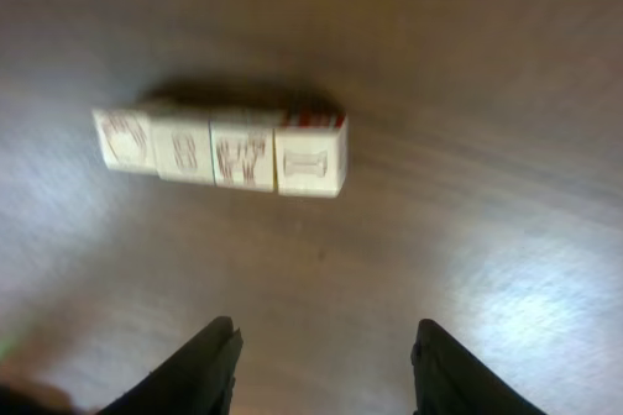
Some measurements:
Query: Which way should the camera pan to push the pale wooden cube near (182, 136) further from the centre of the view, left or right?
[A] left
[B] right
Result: B
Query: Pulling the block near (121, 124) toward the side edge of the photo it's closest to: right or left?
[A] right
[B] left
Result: B
